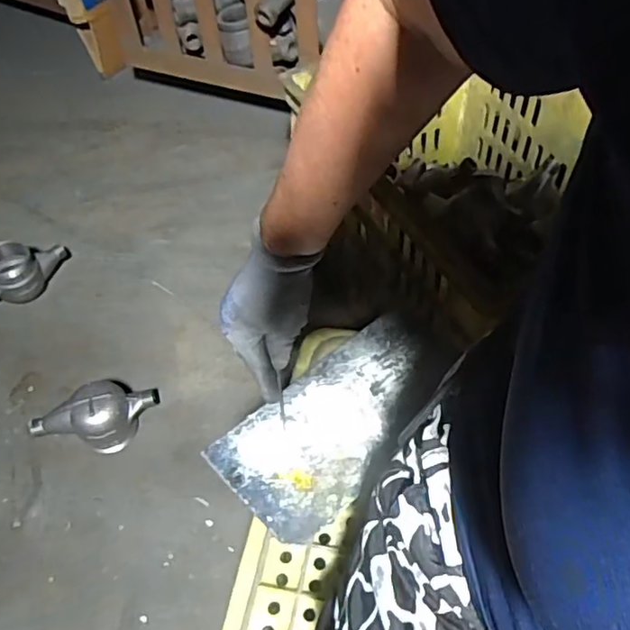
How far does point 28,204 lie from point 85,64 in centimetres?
46.5

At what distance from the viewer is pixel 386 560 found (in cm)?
33.3

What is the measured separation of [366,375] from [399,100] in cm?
25.9

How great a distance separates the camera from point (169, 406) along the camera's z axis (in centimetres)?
90.4

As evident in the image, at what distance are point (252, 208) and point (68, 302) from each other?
0.369 meters

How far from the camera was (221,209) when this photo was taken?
1.167m

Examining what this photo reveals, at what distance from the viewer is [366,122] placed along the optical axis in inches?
14.49

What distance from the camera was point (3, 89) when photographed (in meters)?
1.396

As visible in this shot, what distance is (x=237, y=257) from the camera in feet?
3.608

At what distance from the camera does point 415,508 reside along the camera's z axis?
0.328m

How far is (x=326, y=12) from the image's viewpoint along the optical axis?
3.546 feet

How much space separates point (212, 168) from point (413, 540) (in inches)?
40.30

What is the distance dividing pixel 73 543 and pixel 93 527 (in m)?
0.030

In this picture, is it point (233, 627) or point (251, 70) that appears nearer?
point (233, 627)

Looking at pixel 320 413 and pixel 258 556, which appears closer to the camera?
pixel 258 556

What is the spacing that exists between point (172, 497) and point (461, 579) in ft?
1.935

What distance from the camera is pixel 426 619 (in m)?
0.292

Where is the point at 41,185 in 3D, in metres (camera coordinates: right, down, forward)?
(-0.518, -0.244, 1.209)

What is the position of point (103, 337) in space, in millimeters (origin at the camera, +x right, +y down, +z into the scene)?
(-337, 38, 991)

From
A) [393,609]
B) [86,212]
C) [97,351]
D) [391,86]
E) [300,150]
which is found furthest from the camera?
[86,212]

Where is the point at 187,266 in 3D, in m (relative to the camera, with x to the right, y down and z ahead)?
(-0.221, -0.083, 1.086)

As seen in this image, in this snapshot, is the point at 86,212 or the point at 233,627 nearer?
the point at 233,627

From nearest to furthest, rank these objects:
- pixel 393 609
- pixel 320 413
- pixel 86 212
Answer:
pixel 393 609, pixel 320 413, pixel 86 212
